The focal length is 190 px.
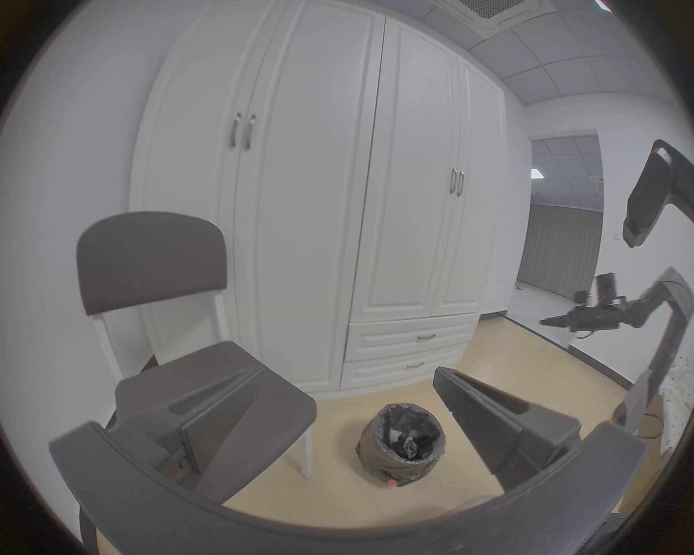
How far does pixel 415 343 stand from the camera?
0.83 meters

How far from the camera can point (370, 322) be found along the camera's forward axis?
729 millimetres

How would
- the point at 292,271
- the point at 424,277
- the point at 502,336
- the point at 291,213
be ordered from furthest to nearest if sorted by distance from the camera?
the point at 502,336 > the point at 424,277 > the point at 292,271 > the point at 291,213

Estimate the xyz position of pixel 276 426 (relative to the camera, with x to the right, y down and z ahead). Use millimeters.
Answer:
(-131, 278, 281)

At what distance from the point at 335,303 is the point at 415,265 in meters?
0.35

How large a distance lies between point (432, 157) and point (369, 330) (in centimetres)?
71.9

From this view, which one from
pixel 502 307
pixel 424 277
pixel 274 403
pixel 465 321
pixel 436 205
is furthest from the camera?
pixel 502 307

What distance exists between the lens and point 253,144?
43.7 centimetres

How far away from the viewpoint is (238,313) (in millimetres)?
572

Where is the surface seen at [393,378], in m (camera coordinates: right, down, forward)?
(0.242, 0.511, 0.878)

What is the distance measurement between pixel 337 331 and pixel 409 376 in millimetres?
543

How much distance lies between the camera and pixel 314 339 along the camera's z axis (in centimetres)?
68.2

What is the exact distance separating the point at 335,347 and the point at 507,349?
1679 millimetres

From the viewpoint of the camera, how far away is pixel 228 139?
40.8 cm

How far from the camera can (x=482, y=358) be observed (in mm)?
1208

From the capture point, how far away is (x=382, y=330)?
74.8cm

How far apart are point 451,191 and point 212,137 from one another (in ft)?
2.85

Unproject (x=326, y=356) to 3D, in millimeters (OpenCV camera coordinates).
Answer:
(-78, 316, 721)

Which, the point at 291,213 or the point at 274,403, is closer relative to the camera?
the point at 274,403

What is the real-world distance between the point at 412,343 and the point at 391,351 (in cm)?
11.0

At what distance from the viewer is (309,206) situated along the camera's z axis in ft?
1.78

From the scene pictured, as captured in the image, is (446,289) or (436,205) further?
(446,289)

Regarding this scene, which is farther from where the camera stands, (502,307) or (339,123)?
(502,307)
